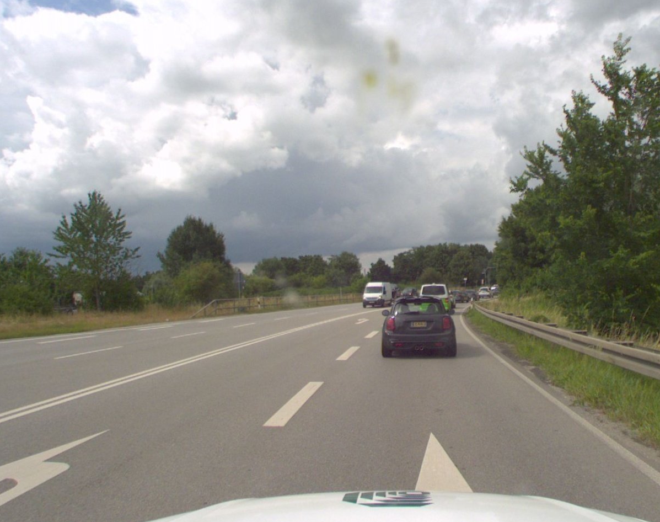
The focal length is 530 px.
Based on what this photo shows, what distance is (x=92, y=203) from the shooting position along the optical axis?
4181 centimetres

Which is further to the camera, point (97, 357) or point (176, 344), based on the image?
point (176, 344)

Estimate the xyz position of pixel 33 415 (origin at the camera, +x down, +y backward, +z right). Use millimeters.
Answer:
(1960, -7107, -3736)

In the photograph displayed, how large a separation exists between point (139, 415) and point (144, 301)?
40.7 meters

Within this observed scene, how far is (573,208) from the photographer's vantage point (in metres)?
15.2

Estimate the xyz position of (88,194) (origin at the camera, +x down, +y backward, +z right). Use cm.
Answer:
(-469, -4126, -1740)

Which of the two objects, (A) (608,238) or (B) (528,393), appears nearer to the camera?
(B) (528,393)

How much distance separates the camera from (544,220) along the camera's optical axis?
14363 millimetres

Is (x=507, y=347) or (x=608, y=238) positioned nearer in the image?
(x=507, y=347)

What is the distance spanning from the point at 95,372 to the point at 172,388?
2931 millimetres

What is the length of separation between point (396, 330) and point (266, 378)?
3379 mm

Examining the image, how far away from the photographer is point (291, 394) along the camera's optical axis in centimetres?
801

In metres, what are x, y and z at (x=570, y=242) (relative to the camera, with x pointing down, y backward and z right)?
(-0.51, -14.78, 6.95)

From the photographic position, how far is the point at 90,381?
9940 mm

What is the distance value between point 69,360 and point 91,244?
29.1 meters

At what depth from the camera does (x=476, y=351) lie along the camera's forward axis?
1278 centimetres

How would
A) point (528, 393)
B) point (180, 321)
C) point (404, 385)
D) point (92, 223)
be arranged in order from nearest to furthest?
1. point (528, 393)
2. point (404, 385)
3. point (180, 321)
4. point (92, 223)

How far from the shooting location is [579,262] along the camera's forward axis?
1336 cm

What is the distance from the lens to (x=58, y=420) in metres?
6.79

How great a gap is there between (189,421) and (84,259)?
38.7m

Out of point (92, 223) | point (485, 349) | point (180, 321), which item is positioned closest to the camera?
point (485, 349)

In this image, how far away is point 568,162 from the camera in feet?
50.3

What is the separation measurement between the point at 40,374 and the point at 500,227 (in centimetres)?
4165
